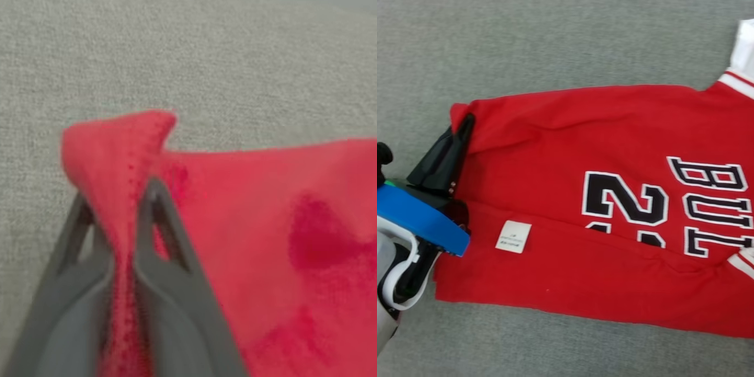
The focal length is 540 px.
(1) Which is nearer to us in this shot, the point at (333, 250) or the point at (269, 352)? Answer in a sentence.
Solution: Of the point at (269, 352) and the point at (333, 250), the one nearer the lens is the point at (269, 352).
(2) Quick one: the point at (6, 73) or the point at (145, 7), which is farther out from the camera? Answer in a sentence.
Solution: Of the point at (145, 7) and the point at (6, 73), the one sitting further away is the point at (145, 7).
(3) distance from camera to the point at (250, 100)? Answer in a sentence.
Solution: The range from the camera to the point at (250, 100) is 9.3 inches.
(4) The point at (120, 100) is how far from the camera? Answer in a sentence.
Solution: From where the picture was taken, the point at (120, 100) is about 8.1 inches away.
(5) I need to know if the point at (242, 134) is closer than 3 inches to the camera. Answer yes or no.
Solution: No
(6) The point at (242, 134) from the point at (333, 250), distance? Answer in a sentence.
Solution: The direct distance between the point at (242, 134) and the point at (333, 250) works out to 2.3 inches.
